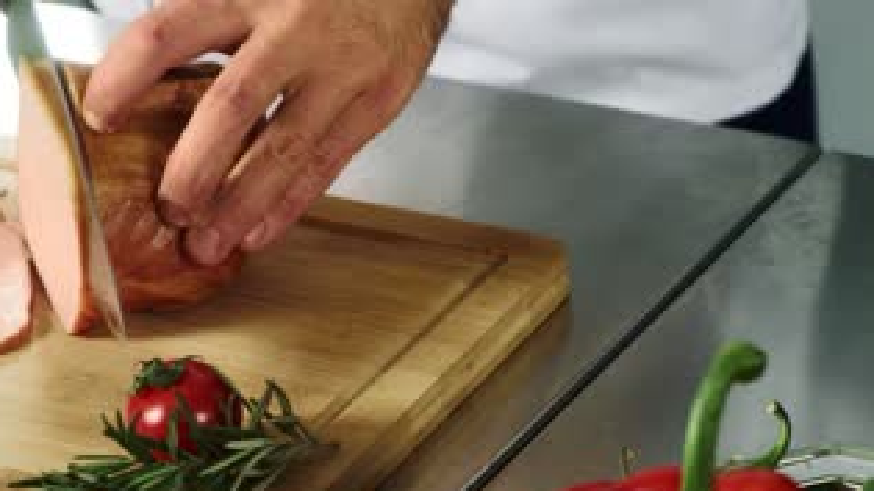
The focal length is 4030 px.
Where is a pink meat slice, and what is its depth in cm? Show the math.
Location: (51, 203)
Edge pixels: (23, 65), (76, 331)
Size in the image = √((76 - 23)² + (331 - 65)²) = 271 px
Physical size ≈ 11.2 cm
Depth = focal length × physical size / size in the image = 4030 × 11.2 / 271 = 166.6 cm
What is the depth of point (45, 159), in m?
1.673
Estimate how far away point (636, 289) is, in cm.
169.3
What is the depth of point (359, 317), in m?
1.665
